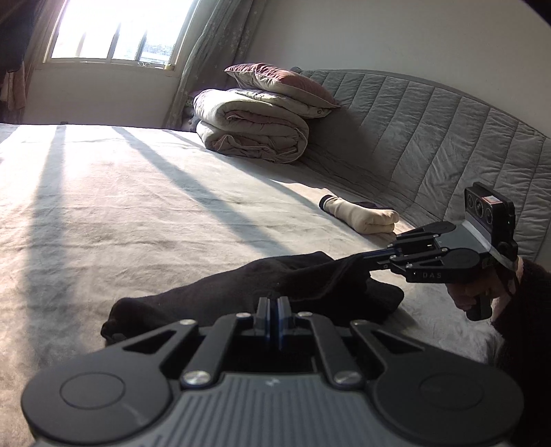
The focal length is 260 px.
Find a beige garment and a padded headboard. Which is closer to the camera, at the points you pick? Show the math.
Beige garment: at (366, 221), depth ≈ 63.5 cm
Padded headboard: at (404, 142), depth ≈ 94.2 cm
Depths: 63.5 < 94.2
Closer: beige garment
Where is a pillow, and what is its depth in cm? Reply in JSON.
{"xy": [264, 76], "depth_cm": 110.3}
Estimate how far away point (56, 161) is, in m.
0.506
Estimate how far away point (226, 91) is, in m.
1.191
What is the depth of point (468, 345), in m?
0.323
